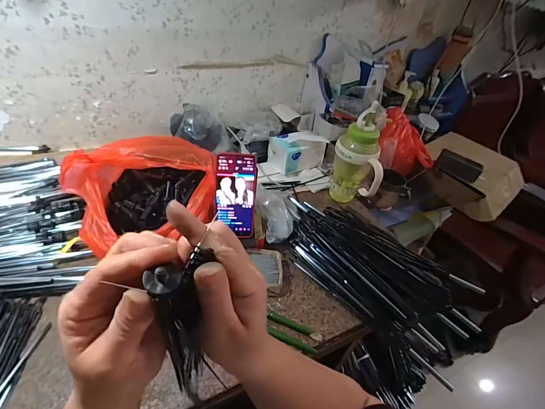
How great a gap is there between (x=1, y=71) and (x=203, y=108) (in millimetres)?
413

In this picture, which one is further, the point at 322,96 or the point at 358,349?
the point at 358,349

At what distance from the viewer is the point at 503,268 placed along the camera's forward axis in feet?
3.984

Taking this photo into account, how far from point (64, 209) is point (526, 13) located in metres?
1.885

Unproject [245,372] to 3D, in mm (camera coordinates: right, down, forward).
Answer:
(-19, 119, 211)

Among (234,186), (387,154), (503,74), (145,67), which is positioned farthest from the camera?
(503,74)

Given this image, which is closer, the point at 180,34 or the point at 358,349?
the point at 180,34

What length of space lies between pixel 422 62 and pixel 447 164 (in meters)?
0.423

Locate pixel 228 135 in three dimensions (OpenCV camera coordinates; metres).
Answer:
(-0.122, -0.193, 0.831)

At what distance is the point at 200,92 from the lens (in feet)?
2.702

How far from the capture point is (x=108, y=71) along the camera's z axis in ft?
2.272

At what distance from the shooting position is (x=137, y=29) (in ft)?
2.163

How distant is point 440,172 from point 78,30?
1070 millimetres

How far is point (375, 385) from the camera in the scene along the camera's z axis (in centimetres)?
109.8

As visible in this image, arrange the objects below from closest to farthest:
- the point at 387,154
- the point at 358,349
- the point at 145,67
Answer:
the point at 145,67
the point at 387,154
the point at 358,349

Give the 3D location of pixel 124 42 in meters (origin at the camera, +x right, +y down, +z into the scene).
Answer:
(-0.334, -0.365, 0.666)

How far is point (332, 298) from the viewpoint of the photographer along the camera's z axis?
591 mm

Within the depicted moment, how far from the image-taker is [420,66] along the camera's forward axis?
3.788 feet

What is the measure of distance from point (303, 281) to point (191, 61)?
2.006 feet

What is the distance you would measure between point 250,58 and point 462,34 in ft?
2.820

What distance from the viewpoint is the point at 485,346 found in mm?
1335

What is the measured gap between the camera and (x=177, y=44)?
723 millimetres

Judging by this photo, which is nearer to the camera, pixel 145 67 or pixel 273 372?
pixel 273 372
